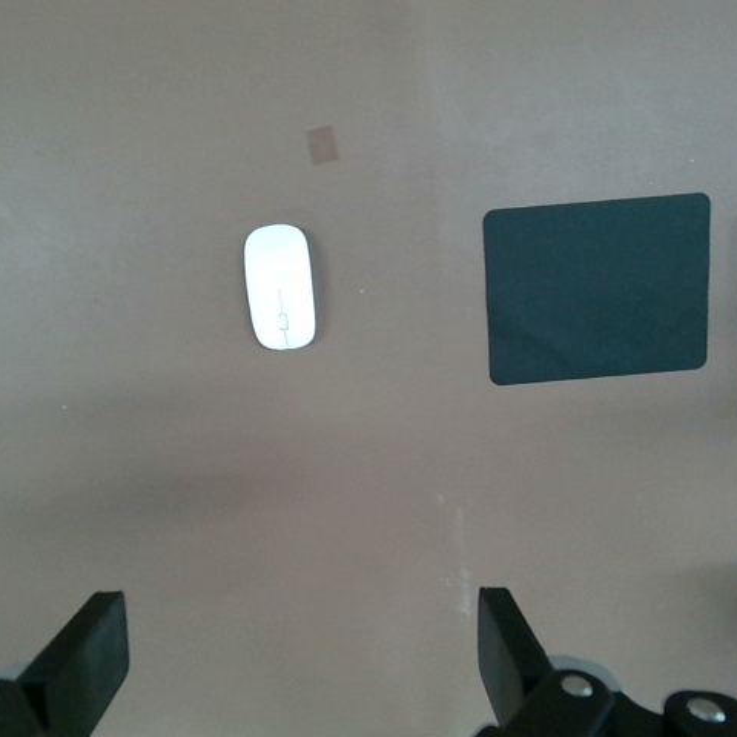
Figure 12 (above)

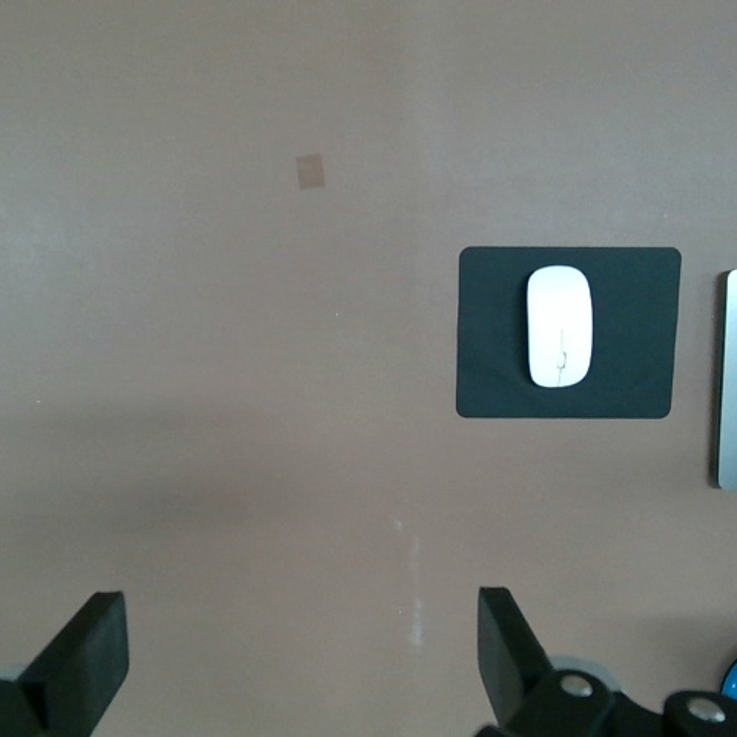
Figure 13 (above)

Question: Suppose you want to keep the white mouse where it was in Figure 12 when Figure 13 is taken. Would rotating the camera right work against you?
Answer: No.

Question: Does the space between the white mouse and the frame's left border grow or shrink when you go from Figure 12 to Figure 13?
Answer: Grow.

